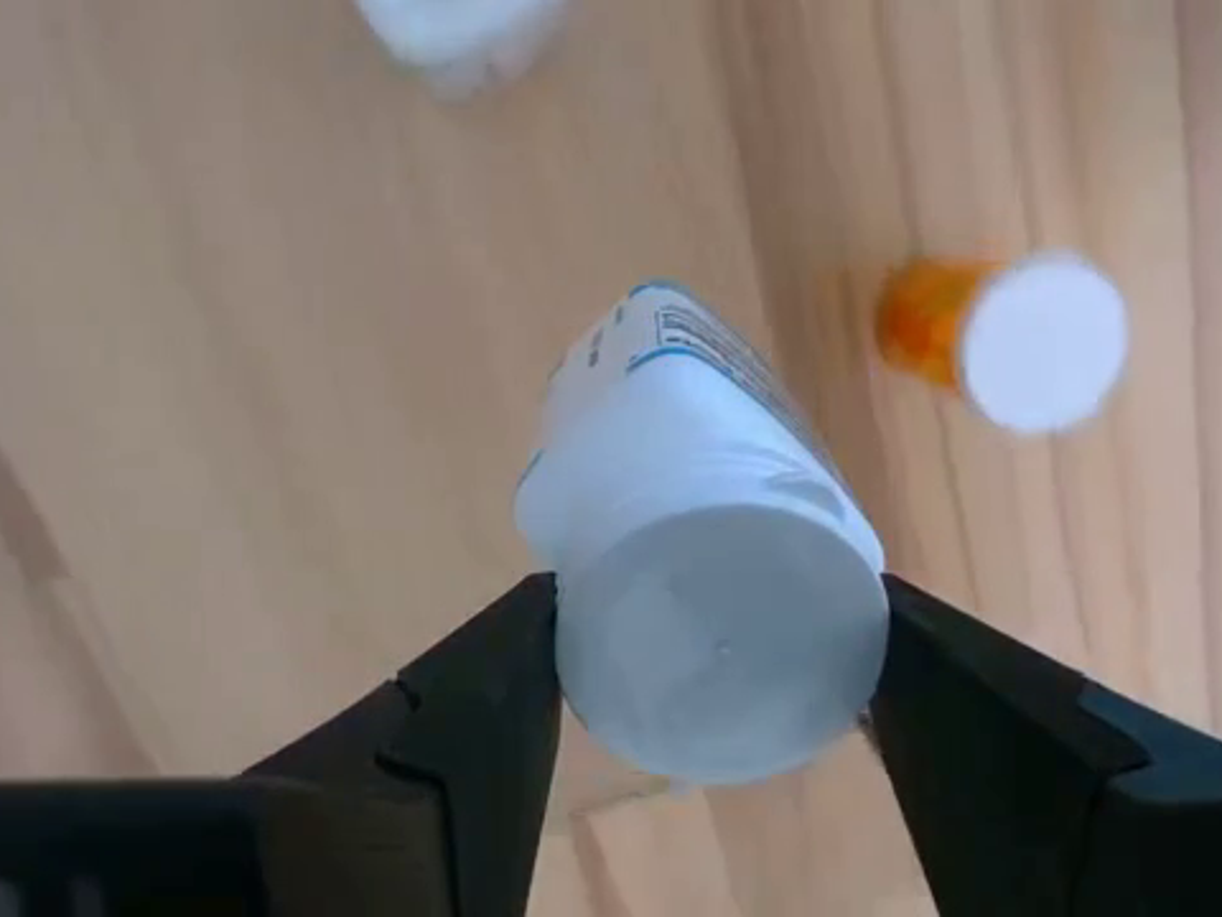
Width across the white cap at <1047, 327>, please.
Options: 44 mm | 21 mm
Answer: 44 mm
I'd like to know the distance between the white cap at <1047, 327> and the bottle at <696, 531>.
Options: 163 mm | 347 mm | 741 mm | 76 mm
Answer: 163 mm
Estimate depth: the bottle at <696, 531>.
Options: 56 mm | 211 mm | 136 mm | 87 mm
Answer: 87 mm
